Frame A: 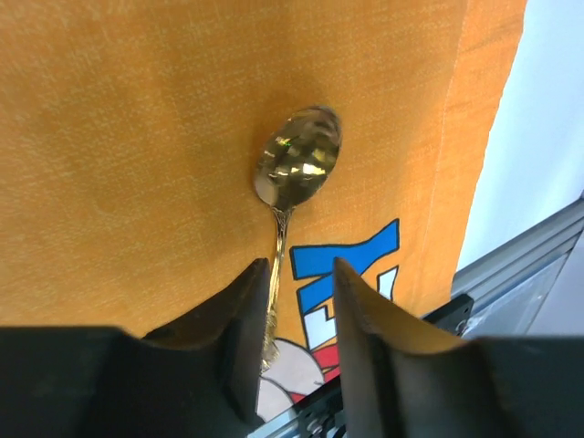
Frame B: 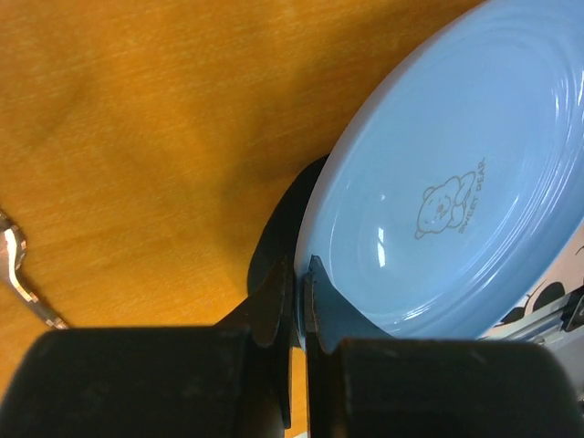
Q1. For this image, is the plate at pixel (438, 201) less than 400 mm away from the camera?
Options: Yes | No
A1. Yes

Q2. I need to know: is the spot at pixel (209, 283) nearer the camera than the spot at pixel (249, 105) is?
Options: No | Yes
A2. No

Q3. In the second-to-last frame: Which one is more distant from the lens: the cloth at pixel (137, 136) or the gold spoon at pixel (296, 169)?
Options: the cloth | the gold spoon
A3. the gold spoon

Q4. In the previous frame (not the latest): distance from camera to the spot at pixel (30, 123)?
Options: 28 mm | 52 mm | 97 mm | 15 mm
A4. 97 mm

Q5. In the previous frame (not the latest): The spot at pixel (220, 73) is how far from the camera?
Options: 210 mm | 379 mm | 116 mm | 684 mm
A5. 116 mm

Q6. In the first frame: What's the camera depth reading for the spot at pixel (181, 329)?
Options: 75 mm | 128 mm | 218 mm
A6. 75 mm

